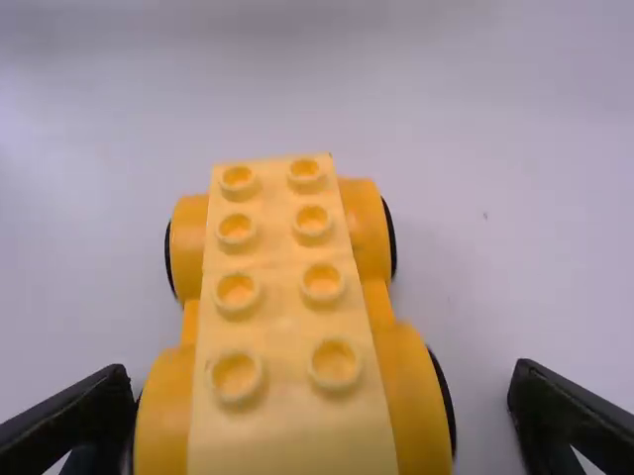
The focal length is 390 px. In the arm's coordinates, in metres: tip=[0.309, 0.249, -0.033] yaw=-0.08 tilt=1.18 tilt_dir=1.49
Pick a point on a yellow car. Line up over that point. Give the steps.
Yellow car: at (288, 427)
Going straight down, the gripper lands at: (320, 384)
Gap right in the image: about -0.005 m
Gap up in the image: about -0.018 m
Image right, in the arm's axes = (cos(yaw), sin(yaw)) = (cos(-0.08), sin(-0.08)) = (0.997, -0.080)
Image up, in the arm's axes = (-sin(yaw), cos(yaw)) = (0.080, 0.997)
Move = gap right * image right + gap up * image up = -0.005 * (0.997, -0.080) + (-0.018) * (0.080, 0.997) = (-0.006, -0.018) m
New position = tip + move = (0.309, 0.249) + (-0.006, -0.018) = (0.303, 0.231) m
Length of the move = sqrt((-0.006)^2 + (-0.018)^2) = 0.019 m
Lined up already (within 0.02 m)? 0.019 < 0.02, so yes
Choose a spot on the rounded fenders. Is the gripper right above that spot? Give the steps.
Rounded fenders: at (415, 391)
Going straight down, the gripper lands at: (320, 384)
Gap right in the image: about 0.018 m
Gap up in the image: about -0.011 m
Image right, in the arm's axes = (cos(yaw), sin(yaw)) = (cos(-0.08), sin(-0.08)) = (0.997, -0.080)
Image up, in the arm's axes = (-sin(yaw), cos(yaw)) = (0.080, 0.997)
Move = gap right * image right + gap up * image up = 0.018 * (0.997, -0.080) + (-0.011) * (0.080, 0.997) = (0.017, -0.012) m
New position = tip + move = (0.309, 0.249) + (0.017, -0.012) = (0.326, 0.237) m
Length of the move = sqrt(0.017^2 + (-0.012)^2) = 0.021 m
Lined up (within 0.02 m)? 0.021 >= 0.02, so no
